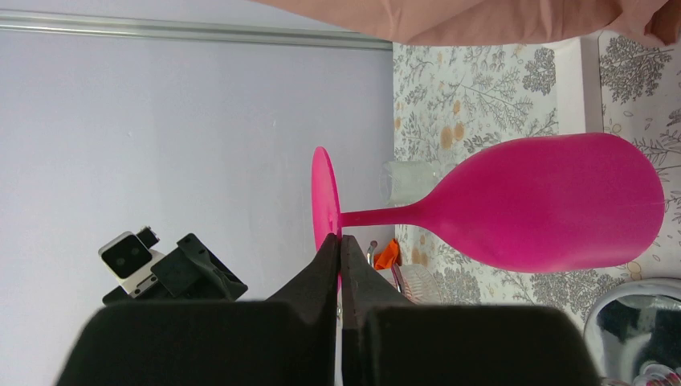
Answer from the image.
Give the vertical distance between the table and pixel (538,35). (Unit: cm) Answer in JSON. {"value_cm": 8.0}
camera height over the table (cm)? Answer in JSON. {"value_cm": 29.5}
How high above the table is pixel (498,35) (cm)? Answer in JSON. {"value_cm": 11.5}
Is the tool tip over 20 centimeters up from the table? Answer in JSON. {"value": true}
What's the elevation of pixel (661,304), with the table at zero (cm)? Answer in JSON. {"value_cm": 1.7}
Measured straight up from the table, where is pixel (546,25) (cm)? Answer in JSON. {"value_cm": 7.8}
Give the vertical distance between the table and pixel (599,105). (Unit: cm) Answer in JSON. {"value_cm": 0.0}
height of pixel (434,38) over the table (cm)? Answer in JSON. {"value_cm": 17.0}
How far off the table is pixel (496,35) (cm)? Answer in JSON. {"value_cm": 11.8}
